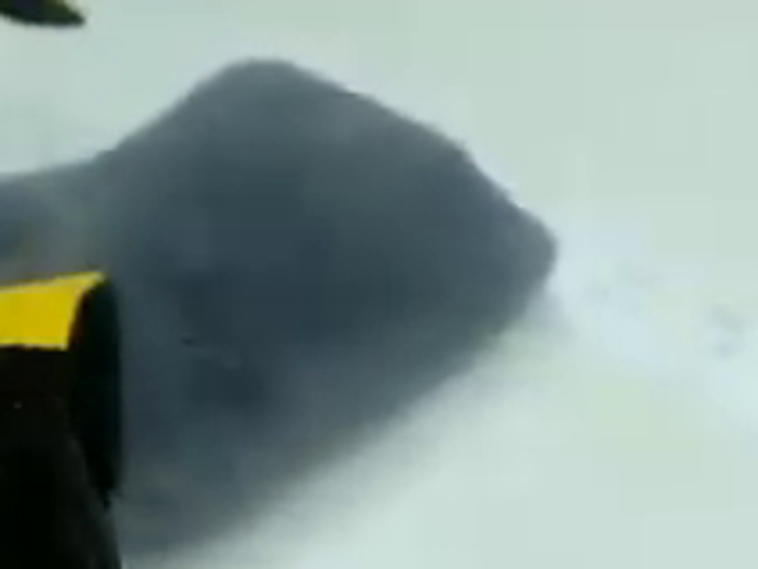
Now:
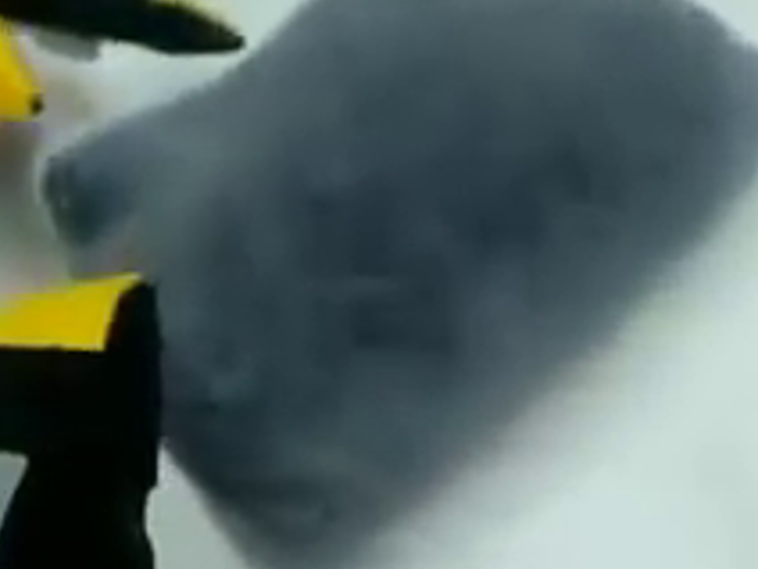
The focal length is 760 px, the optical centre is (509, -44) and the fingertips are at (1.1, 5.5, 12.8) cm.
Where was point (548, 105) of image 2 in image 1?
[366, 240]
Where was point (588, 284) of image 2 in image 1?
[383, 377]
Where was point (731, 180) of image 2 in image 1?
[504, 316]
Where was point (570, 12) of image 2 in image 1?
[397, 161]
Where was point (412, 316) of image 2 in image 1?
[247, 380]
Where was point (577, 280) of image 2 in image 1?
[375, 373]
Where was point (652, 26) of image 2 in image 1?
[459, 187]
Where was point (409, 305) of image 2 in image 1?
[245, 371]
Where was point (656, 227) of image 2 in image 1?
[438, 343]
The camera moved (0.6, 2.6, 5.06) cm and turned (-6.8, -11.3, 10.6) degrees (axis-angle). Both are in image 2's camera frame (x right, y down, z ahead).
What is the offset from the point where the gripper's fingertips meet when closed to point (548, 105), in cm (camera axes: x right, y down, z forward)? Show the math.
Same point in image 1: (366, 240)
Lens distortion: too large to triangulate
Depth by eye: about 18.6 cm
Right of the camera = (x - centre x) * depth / focal length = (548 - 509) * 18.6 / 760 = 1.0 cm
Down from the camera = (y - centre y) * depth / focal length = (105 - (-44)) * 18.6 / 760 = 3.6 cm
Offset = (right, down, depth) - fingertips = (1.0, 3.6, 18.6) - (1.1, 5.5, 12.8) = (-0.1, -1.9, 5.8) cm
Would the fingertips close on that exact spot? no
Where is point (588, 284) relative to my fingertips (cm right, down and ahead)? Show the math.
Same point in image 1: (383, 377)
Lens distortion: too large to triangulate
Depth by eye: about 16.7 cm
Right of the camera: about 1.9 cm
Down from the camera: about 7.8 cm
Offset = (right, down, depth) - fingertips = (1.9, 7.8, 16.7) - (1.1, 5.5, 12.8) = (0.8, 2.3, 3.9) cm
Would the fingertips close on that exact spot? no
